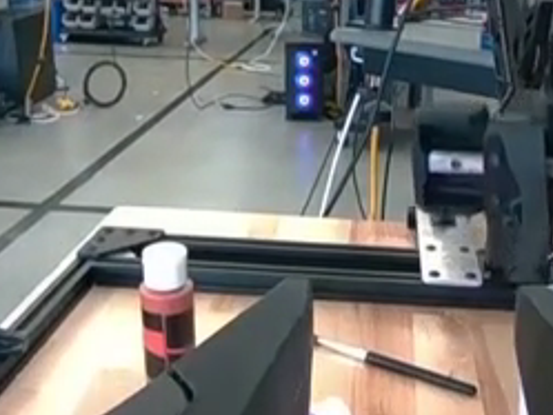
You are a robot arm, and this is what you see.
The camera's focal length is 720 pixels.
**Distance, the spot at x=254, y=267 to the spot at x=189, y=331? (Unit: cm)**
15.9

**Tell me how far into the scene the spot at x=371, y=291 sits, measured from the camera. (Unit: cm)**
60.1

**Compute the depth of the spot at x=280, y=156 in camera coordinates. (Unit: cm)**
368.3

